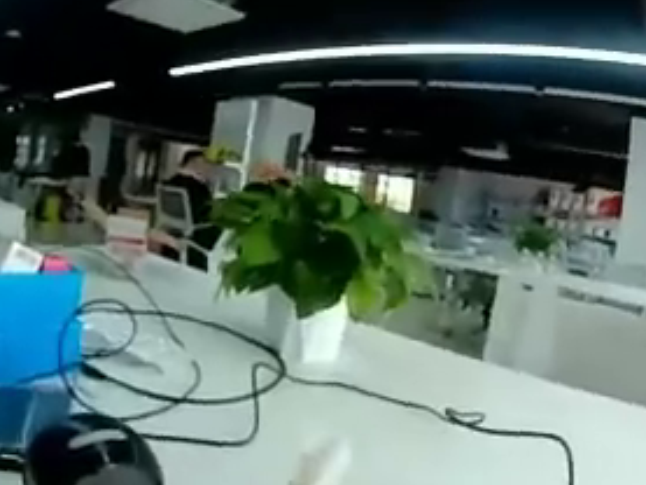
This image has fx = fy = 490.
Farther one, the surface at (94, 381) or the surface at (439, 390)? the surface at (439, 390)
The surface at (495, 26) from the surface at (299, 416), distance? Report lengths in m. Round it. 3.7 m
From where this photo was taken, how far away is the surface at (486, 199)? Report lengths in m. Round it. 5.2 m
From this vantage point, how far off is the surface at (495, 26)? Report lengths in m. Round it. 3.5 m
